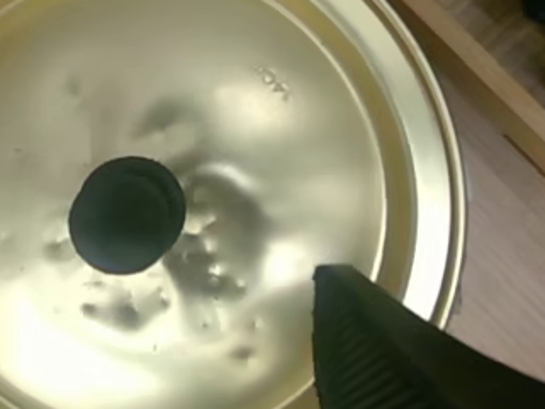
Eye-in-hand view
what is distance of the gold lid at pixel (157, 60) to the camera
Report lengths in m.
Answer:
0.178 meters from the camera.
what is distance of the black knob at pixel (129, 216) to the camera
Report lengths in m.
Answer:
0.150 meters from the camera.
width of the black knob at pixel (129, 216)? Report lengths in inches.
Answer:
Around 1.2 inches across.
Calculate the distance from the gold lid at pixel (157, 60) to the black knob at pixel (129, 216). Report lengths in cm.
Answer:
The distance is about 4.8 centimeters.
